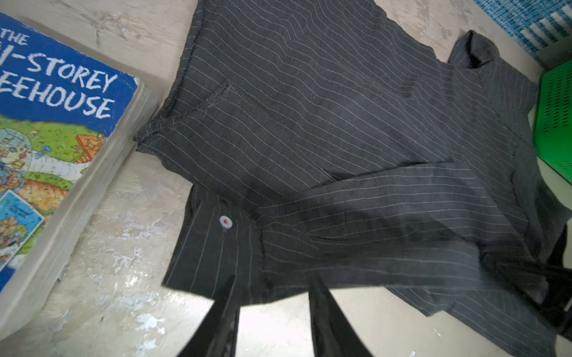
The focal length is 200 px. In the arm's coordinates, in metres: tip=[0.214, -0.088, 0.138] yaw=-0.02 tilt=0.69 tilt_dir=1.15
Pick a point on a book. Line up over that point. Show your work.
Book: pixel (76, 107)
Going straight down, the gripper lands at: (236, 243)
Gap right in the picture ≈ -0.134 m
Gap up in the picture ≈ 0.110 m
Picture right, in the arm's axes = (cos(yaw), sin(yaw)) = (cos(-0.02), sin(-0.02)) = (1.000, -0.020)
Picture up, in the arm's axes = (-sin(yaw), cos(yaw)) = (0.020, 1.000)
Move = gap right × picture right + gap up × picture up = -0.134 × (1.000, -0.020) + 0.110 × (0.020, 1.000) = (-0.132, 0.113) m
Goal = tip + move = (0.214, -0.088) + (-0.132, 0.113) = (0.082, 0.025) m
Length of the move = √((-0.132)² + 0.113²) = 0.174 m
Already lined up (within 0.02 m)? 0.174 ≥ 0.02, so no
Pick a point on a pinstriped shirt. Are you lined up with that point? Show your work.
Pinstriped shirt: pixel (354, 153)
Going straight down, the gripper lands at: (236, 243)
Gap right in the picture ≈ 0.146 m
Gap up in the picture ≈ 0.100 m
Picture right, in the arm's axes = (cos(yaw), sin(yaw)) = (cos(-0.02), sin(-0.02)) = (1.000, -0.020)
Picture up, in the arm's axes = (-sin(yaw), cos(yaw)) = (0.020, 1.000)
Move = gap right × picture right + gap up × picture up = 0.146 × (1.000, -0.020) + 0.100 × (0.020, 1.000) = (0.148, 0.097) m
Goal = tip + move = (0.214, -0.088) + (0.148, 0.097) = (0.362, 0.009) m
Length of the move = √(0.148² + 0.097²) = 0.177 m
Lined up (within 0.02 m)? 0.177 ≥ 0.02, so no
